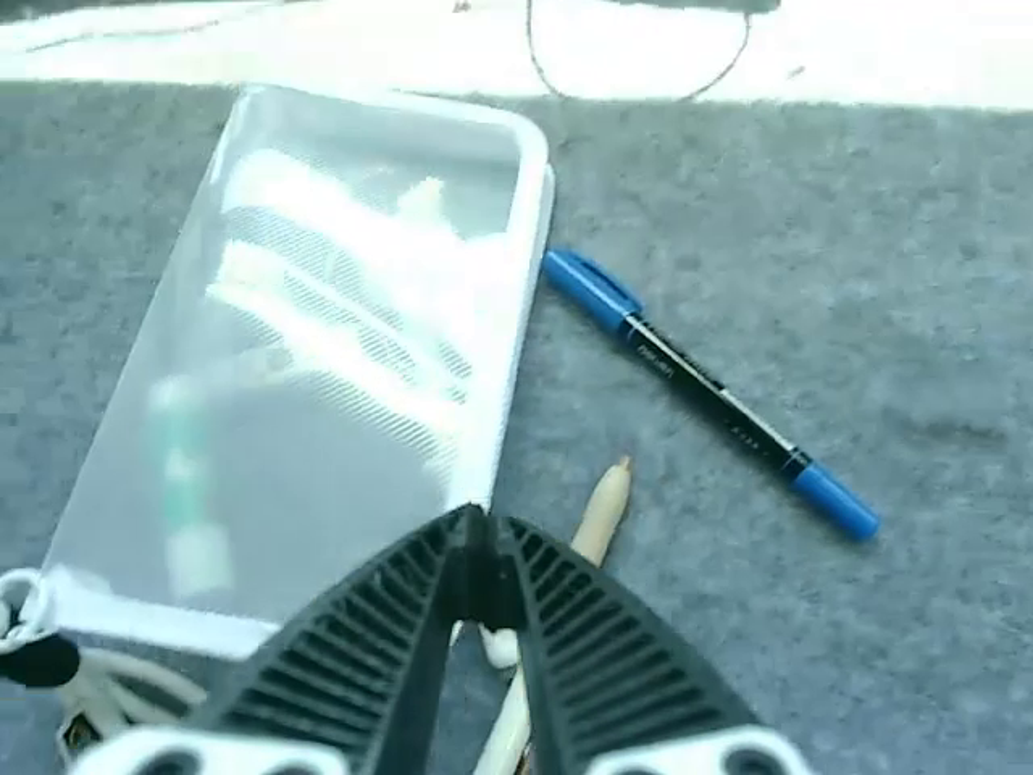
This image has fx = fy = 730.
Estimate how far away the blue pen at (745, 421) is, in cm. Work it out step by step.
Actual span ~ 13.9 cm
Endpoints: (549, 253), (875, 532)
Span in the image = sqrt((875 - 549)**2 + (532 - 253)**2) = 429 px
Distance from the camera = focal length * actual span / span in the image = 730 * 13.9 / 429 = 23.7 cm
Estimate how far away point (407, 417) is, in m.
0.254
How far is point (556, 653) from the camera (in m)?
0.093
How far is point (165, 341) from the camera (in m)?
0.282
